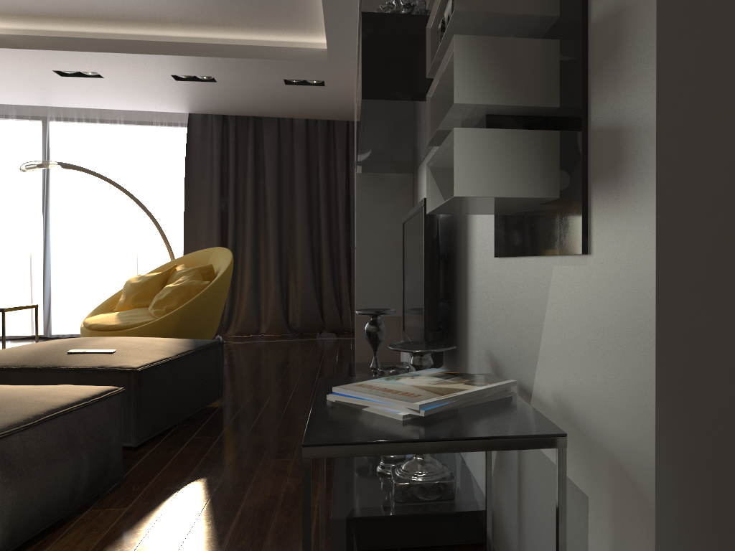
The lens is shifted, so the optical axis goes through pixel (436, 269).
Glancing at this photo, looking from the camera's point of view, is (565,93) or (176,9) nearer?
(565,93)

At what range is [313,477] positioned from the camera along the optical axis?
2.52 metres

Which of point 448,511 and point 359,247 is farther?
point 359,247

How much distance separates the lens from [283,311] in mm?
7482

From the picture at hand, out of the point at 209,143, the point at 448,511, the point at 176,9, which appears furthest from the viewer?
the point at 209,143

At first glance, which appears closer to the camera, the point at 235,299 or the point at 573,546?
the point at 573,546

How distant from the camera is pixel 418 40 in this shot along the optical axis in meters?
2.34

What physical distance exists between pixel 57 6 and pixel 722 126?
506 cm

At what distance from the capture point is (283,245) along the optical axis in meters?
7.43

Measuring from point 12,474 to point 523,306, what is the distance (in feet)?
4.94

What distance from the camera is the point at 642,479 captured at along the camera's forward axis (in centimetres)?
93

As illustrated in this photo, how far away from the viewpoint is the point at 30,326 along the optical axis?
23.1 ft

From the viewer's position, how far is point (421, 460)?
2.03 m

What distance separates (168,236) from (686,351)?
7.42m

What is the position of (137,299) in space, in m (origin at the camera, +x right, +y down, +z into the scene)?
(-2.60, 0.26, 5.49)

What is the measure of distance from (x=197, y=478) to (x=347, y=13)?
9.96ft

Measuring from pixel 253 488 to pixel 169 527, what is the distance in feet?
1.28

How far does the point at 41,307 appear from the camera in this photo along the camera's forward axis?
7.04m

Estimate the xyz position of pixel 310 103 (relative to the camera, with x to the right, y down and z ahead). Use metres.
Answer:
(-1.30, -1.71, 6.52)

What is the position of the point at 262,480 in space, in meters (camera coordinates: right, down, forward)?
(-0.69, 0.83, 2.49)

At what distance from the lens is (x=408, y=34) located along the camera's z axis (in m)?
2.33

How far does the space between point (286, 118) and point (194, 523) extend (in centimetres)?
596

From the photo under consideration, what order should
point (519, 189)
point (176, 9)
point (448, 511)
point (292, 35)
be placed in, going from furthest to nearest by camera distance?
point (292, 35), point (176, 9), point (448, 511), point (519, 189)
